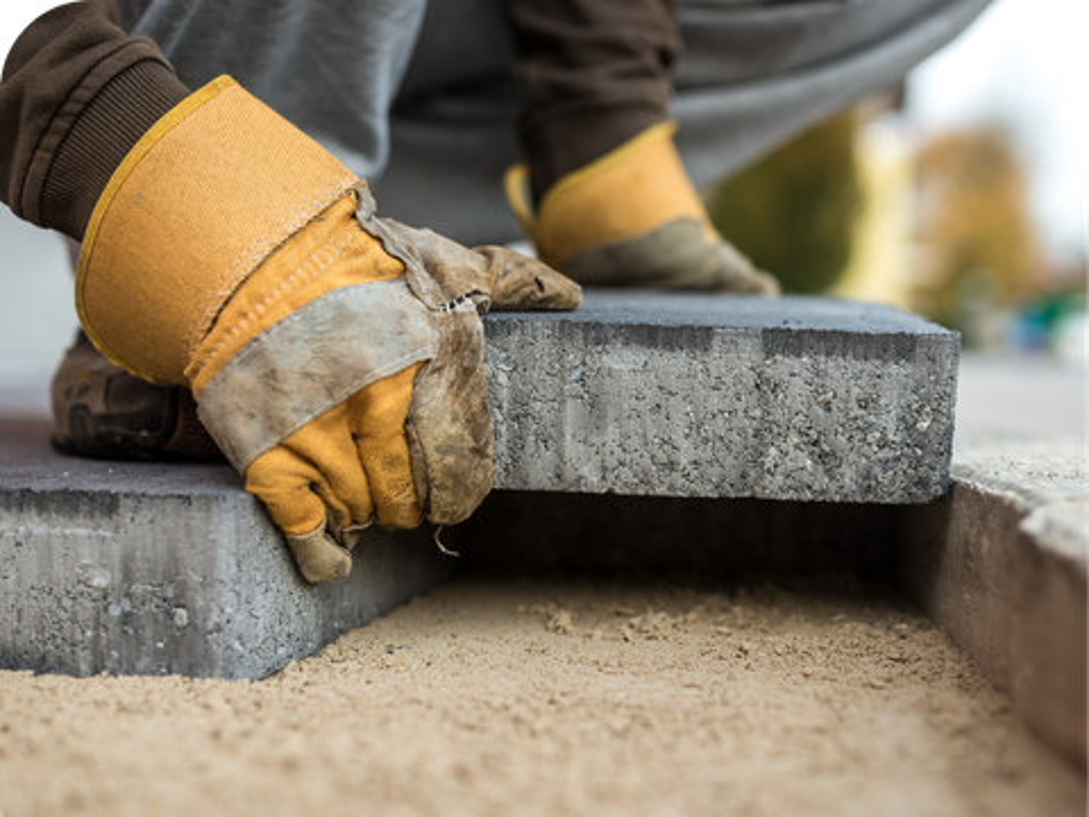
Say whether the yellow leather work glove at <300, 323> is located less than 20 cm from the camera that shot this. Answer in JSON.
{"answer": false}
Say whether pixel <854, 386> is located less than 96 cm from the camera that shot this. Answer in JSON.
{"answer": true}
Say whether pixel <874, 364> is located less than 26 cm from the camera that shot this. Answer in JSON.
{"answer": false}
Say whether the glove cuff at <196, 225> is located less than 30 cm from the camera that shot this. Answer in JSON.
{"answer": false}
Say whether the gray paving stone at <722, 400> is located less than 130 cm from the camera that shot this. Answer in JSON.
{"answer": true}
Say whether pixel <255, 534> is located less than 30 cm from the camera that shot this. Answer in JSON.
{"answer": false}
